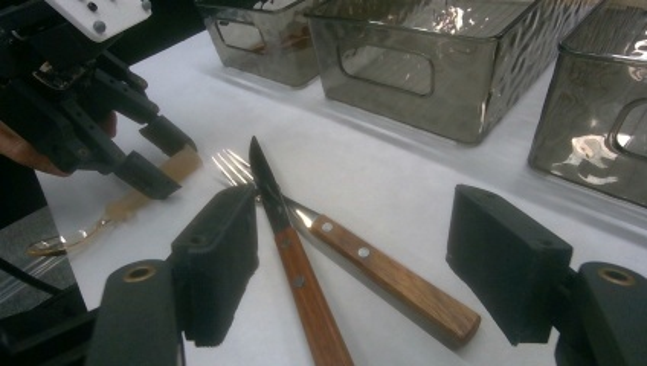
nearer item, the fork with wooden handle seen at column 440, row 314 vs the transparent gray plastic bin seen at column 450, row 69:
the fork with wooden handle
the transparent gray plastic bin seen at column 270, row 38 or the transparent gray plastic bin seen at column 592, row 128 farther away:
the transparent gray plastic bin seen at column 270, row 38
